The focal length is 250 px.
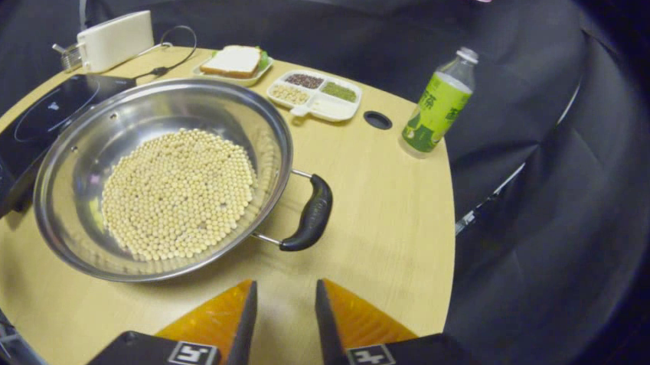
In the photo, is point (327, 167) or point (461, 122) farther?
point (461, 122)

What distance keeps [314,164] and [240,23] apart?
0.58 m

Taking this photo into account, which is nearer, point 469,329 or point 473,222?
point 469,329

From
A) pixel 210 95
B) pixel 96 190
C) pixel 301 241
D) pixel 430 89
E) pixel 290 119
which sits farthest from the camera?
pixel 290 119

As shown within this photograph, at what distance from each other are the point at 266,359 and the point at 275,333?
3.1 centimetres

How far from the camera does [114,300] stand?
142mm

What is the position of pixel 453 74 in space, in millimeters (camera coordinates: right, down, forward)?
(179, -162, 268)

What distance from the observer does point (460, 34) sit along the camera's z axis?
0.44 meters

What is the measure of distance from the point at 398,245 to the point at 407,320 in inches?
3.92

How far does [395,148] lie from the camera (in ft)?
1.27

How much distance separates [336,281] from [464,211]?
88.6 cm

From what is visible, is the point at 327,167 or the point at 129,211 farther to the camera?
the point at 327,167

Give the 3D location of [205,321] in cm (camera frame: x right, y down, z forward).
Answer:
(-5.0, 7.0, 8.2)

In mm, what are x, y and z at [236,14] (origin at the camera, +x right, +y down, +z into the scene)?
(-225, -554, 516)

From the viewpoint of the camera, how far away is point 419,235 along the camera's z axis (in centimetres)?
28.7

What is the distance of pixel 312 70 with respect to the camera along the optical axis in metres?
0.53

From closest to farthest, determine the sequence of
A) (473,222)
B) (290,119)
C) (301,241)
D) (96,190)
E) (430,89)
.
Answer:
(301,241) < (96,190) < (430,89) < (290,119) < (473,222)

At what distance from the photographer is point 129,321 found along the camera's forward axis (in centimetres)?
13.5

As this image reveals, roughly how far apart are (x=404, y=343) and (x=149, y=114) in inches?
13.88

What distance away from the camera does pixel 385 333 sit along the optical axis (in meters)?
0.08

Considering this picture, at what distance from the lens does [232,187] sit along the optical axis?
0.772ft

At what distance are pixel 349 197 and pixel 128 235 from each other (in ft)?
0.83

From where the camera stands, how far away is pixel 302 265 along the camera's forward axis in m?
0.23
